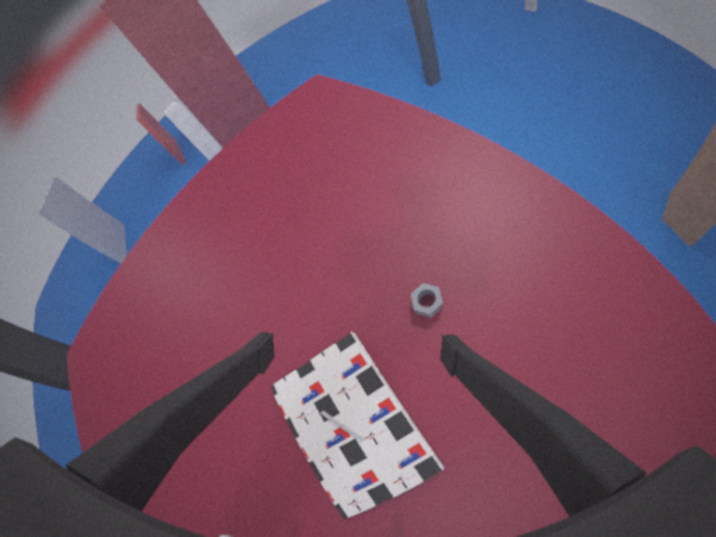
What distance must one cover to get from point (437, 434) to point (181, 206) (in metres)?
0.666

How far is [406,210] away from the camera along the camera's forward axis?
0.386 meters

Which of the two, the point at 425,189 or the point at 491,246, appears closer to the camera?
the point at 491,246

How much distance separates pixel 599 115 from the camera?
109.2 cm

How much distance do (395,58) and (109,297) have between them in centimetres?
227.2

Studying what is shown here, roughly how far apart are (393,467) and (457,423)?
0.082 meters

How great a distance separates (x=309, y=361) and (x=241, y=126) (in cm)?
197.2

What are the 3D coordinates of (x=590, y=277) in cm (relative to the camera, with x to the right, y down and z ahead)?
(27.8, 1.1, 27.1)

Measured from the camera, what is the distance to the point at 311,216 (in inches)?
17.07

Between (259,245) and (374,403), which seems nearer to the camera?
(374,403)

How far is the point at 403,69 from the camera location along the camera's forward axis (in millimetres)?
1696

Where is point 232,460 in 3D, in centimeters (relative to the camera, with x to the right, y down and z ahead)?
(-17.1, 26.2, 31.3)

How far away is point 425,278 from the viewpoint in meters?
0.339

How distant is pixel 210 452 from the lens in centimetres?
32.6

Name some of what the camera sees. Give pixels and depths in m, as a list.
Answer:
- book [362, 411]: 0.289 m
- nut [423, 292]: 0.325 m

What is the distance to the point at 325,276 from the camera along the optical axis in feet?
1.258

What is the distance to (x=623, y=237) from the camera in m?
0.271
